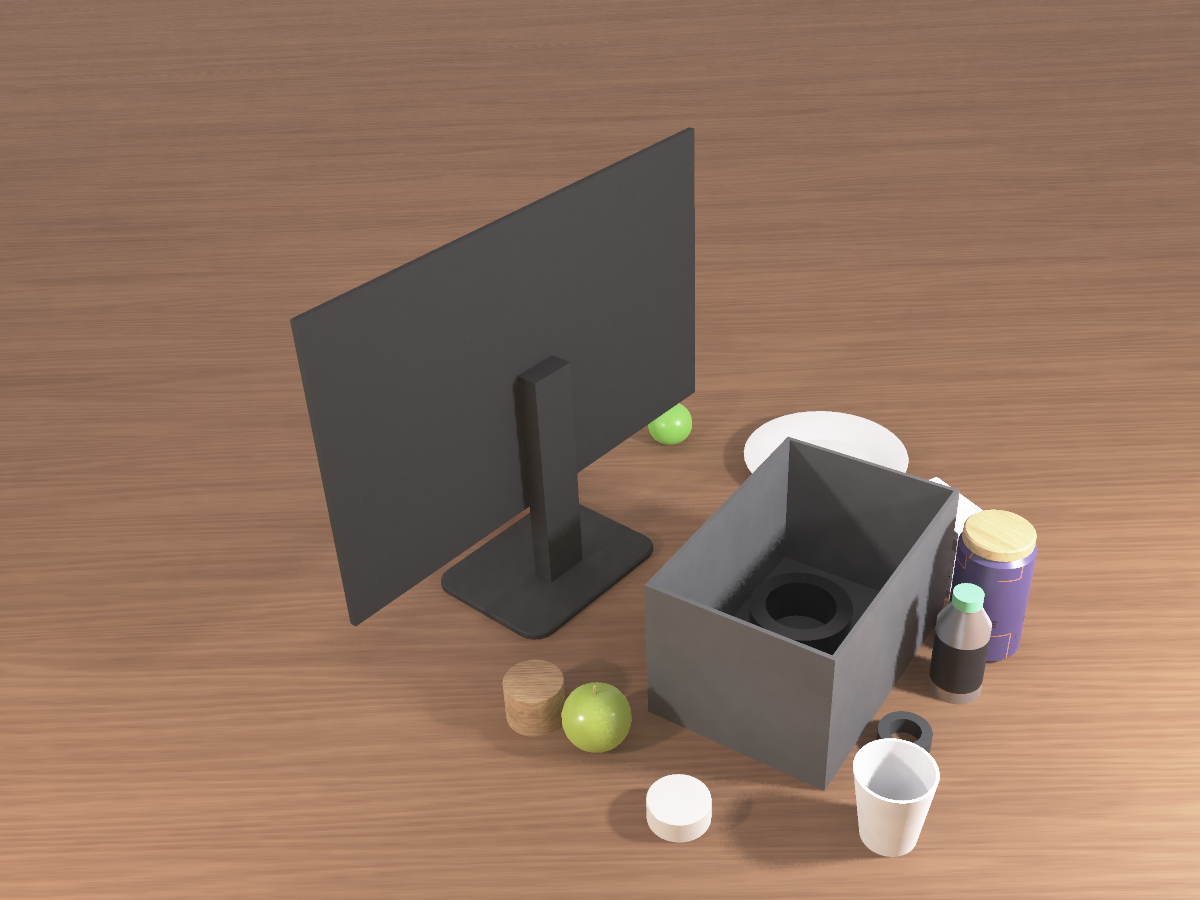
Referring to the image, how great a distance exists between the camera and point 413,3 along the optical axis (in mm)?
3651

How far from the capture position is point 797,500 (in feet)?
4.82

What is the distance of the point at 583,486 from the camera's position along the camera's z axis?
1.67 meters

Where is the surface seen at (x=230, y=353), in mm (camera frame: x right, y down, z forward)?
(-575, -150, 2000)

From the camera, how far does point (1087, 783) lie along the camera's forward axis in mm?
1228

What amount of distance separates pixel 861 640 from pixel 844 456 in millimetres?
270

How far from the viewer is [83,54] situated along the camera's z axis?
11.060ft

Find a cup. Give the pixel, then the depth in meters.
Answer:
(893,780), 1.190 meters

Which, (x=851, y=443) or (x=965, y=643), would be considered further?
(x=851, y=443)

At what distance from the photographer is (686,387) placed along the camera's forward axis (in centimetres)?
162.4

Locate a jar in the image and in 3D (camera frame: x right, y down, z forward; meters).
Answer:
[998, 572], at (0.402, 0.123, 1.295)

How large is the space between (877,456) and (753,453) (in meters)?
0.16

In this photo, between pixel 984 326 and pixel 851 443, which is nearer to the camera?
pixel 851 443

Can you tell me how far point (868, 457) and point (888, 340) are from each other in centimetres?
32.6

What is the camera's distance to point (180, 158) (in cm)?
271.1

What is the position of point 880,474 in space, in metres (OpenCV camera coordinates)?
(0.302, 0.026, 1.384)

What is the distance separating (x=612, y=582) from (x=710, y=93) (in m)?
1.73

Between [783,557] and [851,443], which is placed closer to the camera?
[783,557]

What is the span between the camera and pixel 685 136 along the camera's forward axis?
1.44 metres
